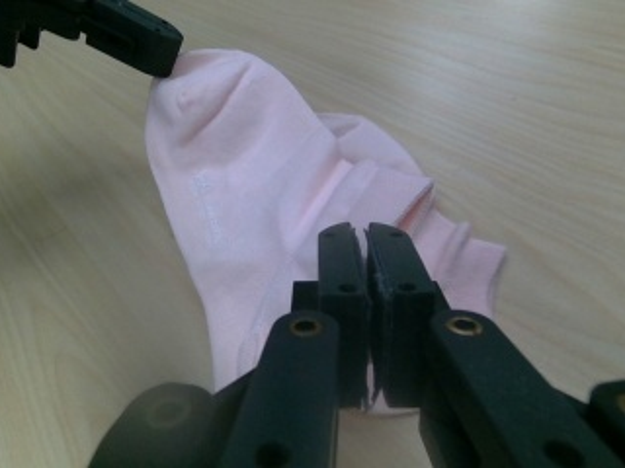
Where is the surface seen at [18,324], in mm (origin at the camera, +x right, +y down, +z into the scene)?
(-156, 48, 228)

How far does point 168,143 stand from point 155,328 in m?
0.09

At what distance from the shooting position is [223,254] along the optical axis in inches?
7.24

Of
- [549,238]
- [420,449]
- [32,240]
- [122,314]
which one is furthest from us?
[32,240]

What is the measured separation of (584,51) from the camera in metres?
0.27

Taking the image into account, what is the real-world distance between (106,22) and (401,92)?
0.17 meters

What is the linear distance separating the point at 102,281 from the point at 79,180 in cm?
10.0

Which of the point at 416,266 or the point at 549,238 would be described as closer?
the point at 416,266

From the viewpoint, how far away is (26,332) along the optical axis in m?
0.22

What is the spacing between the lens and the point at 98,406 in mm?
190

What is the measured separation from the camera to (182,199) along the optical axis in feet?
0.67

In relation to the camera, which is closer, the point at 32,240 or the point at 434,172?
the point at 434,172

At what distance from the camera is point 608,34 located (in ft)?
0.89

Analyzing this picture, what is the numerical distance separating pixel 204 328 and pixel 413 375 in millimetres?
144

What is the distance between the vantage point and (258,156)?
20.1cm

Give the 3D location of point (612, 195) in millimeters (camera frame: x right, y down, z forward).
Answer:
(144, -18, 198)

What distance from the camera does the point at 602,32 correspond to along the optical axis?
0.27 metres

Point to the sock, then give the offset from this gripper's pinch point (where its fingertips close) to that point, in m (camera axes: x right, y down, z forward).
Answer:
[243,166], offset (-0.044, -0.038, 0.089)
